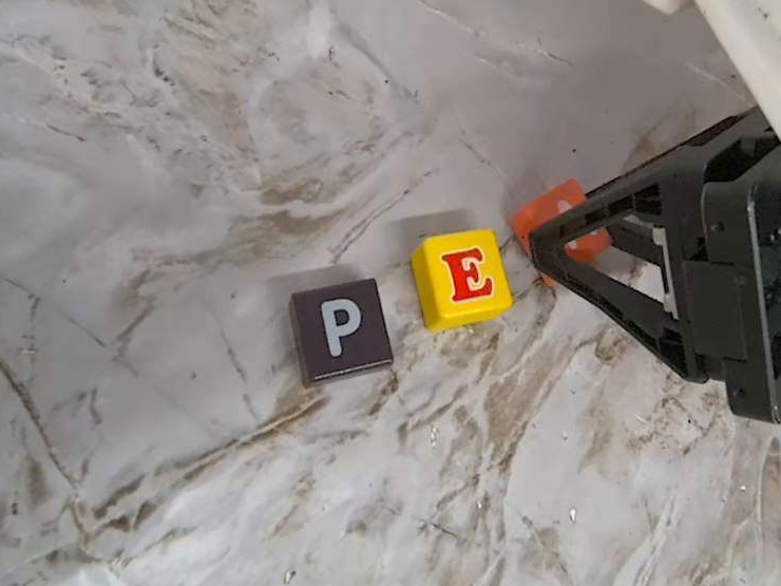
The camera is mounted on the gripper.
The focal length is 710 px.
the block seen at (461, 278) measured width: 1.3 in
the block seen at (461, 278) depth from viewpoint: 10.1 in
